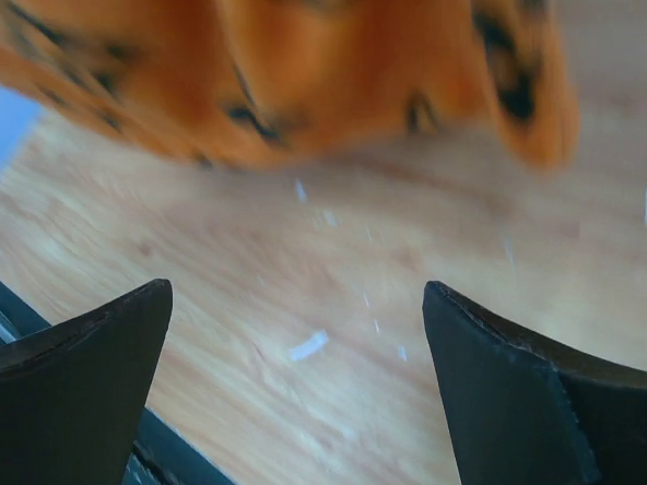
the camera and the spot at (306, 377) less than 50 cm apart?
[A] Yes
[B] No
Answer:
A
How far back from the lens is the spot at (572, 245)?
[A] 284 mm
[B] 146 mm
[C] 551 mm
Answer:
A
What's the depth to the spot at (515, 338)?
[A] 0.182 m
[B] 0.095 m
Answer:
B
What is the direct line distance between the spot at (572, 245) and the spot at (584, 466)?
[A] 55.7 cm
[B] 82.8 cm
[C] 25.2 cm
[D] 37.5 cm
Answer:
C
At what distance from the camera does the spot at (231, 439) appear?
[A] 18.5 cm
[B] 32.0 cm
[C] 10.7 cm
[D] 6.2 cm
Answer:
B
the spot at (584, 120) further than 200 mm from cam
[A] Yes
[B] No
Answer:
A
